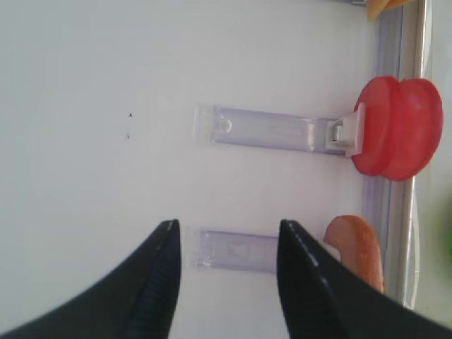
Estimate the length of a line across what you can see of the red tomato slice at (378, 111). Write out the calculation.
True size ≈ 7.7 cm
Edge pixels: (375, 174), (380, 77)
Apparent size = √((380 − 375)² + (174 − 77)²) = 97 px
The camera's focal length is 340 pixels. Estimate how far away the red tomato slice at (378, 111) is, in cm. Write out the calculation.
Distance = focal length × true size ÷ apparent size = 340 × 7.7 ÷ 97 = 27.0 cm
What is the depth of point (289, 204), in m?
0.327
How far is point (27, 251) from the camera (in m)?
0.317
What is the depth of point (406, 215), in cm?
32.5
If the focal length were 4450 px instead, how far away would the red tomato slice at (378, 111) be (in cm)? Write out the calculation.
Distance = focal length × true size ÷ apparent size = 4450 × 7.7 ÷ 97 = 353.2 cm
